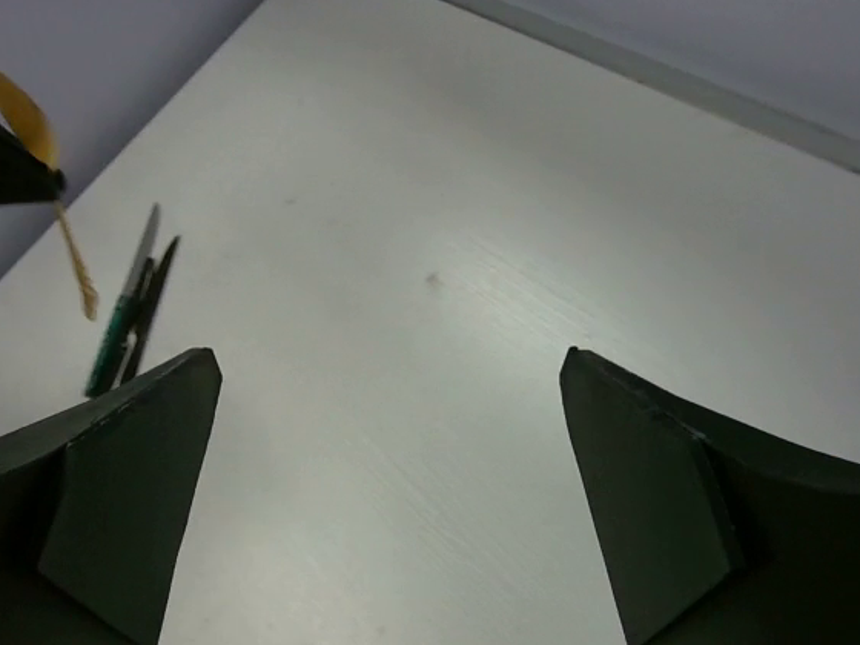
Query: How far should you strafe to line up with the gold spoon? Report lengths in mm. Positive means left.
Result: 215
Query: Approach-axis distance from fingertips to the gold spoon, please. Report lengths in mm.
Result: 219
